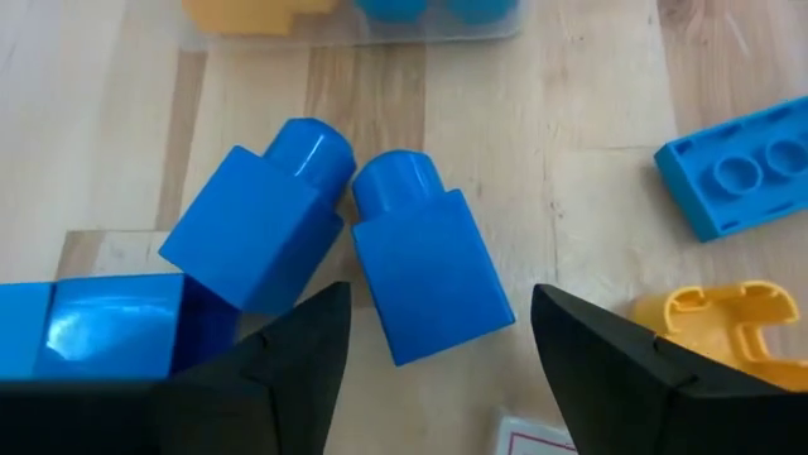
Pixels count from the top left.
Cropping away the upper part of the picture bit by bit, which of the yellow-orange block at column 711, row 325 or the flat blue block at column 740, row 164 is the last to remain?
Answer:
the yellow-orange block
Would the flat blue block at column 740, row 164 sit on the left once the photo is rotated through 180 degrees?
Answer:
yes
